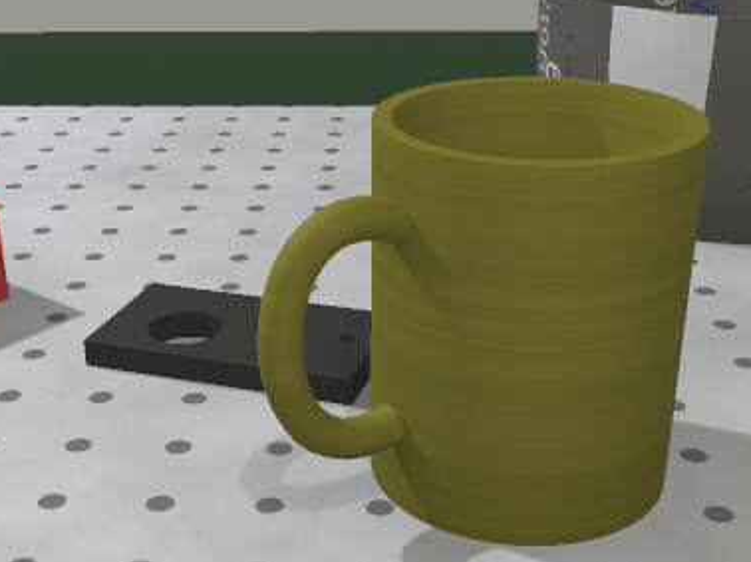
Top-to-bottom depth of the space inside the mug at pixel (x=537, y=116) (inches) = 3.5
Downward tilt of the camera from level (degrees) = 23
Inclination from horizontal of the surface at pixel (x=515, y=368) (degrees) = 90
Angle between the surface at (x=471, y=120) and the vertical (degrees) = 0
